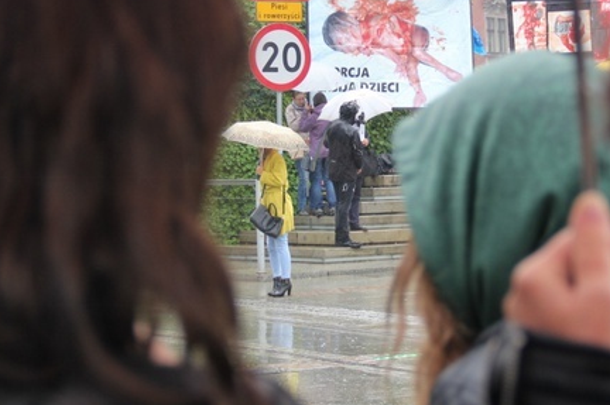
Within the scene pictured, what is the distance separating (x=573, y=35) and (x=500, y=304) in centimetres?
57

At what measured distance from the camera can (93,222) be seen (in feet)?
4.39

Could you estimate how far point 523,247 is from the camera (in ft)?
6.62

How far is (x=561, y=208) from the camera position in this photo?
2020 millimetres

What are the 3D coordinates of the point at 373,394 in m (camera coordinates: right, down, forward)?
(0.42, 1.18, 8.54)

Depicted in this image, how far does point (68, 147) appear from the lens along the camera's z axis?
1327mm

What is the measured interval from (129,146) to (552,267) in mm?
454

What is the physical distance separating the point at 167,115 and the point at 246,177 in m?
19.4

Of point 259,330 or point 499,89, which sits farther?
point 259,330

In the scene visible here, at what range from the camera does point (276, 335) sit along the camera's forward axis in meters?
11.2

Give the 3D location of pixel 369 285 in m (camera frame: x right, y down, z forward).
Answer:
(0.71, 0.93, 15.37)

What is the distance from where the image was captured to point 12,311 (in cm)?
131

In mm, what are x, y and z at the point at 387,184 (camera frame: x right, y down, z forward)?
(1328, -295, 22173)

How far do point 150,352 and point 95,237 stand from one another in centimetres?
14

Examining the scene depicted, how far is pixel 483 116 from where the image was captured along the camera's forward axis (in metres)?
2.11

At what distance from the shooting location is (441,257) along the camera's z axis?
2080mm

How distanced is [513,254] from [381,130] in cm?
2091

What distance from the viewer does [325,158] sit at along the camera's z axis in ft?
67.4

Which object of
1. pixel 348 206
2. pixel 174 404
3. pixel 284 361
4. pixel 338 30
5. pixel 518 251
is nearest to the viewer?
pixel 174 404

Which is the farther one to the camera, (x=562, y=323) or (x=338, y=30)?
(x=338, y=30)

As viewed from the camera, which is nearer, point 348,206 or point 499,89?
point 499,89

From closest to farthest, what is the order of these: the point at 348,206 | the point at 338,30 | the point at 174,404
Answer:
the point at 174,404 → the point at 348,206 → the point at 338,30

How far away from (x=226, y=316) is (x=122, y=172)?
0.18 meters
